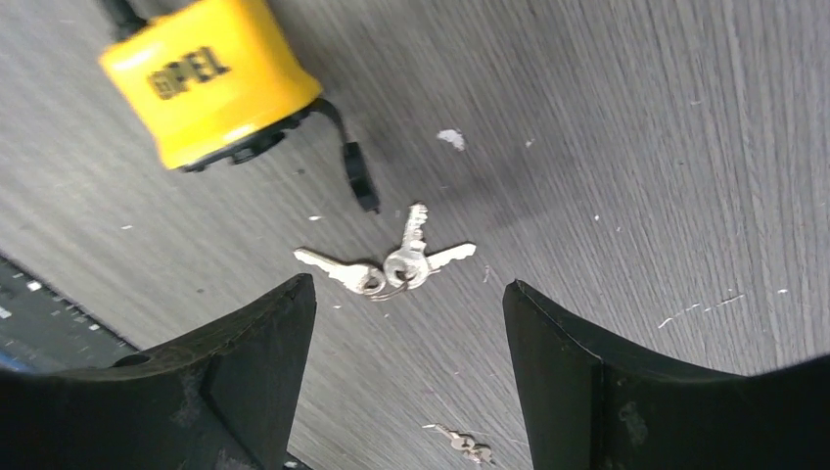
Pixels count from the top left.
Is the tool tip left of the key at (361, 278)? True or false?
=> false
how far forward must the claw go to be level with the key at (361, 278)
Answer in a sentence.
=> It's 0.8 inches.
